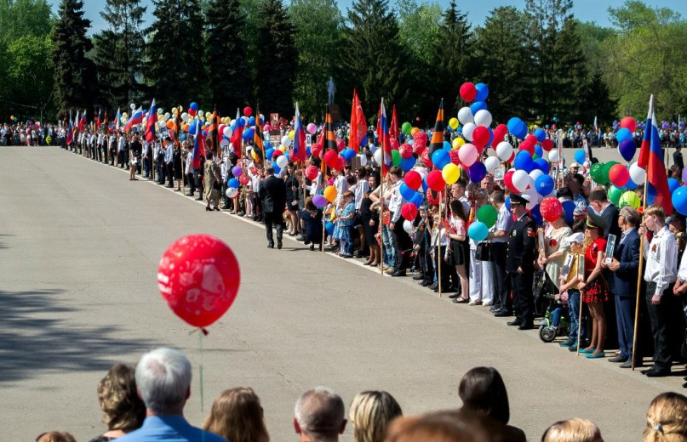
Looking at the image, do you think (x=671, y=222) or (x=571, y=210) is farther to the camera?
(x=571, y=210)

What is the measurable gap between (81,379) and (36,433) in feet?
6.21

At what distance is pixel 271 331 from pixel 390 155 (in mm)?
7678

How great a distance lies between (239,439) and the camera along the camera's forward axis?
5.02 metres

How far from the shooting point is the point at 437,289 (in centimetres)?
1722

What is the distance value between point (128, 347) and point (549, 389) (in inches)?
207

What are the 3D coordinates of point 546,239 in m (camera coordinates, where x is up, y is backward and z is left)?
(-0.25, -13.26, -2.78)

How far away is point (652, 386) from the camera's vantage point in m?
10.9

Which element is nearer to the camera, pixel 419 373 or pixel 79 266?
pixel 419 373

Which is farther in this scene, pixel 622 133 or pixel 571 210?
pixel 622 133

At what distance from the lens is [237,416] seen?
16.4 ft

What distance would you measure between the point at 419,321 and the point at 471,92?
7.52 meters

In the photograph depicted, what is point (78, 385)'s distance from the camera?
34.5 ft

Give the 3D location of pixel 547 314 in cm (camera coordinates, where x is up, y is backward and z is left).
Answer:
(-128, -1338, -282)

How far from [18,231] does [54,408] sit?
15457 mm

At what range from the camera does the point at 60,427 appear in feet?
29.7

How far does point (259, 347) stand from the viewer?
492 inches

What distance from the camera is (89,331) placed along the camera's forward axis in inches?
520

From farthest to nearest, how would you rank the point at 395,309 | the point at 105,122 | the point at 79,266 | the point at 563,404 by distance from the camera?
the point at 105,122 → the point at 79,266 → the point at 395,309 → the point at 563,404

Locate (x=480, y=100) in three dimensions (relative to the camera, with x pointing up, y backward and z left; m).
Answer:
(2.55, -20.50, -2.90)

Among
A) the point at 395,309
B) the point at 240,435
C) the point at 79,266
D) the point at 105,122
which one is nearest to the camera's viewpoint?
the point at 240,435

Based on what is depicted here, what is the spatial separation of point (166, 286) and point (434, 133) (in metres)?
14.4

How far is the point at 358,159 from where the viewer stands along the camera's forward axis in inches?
936
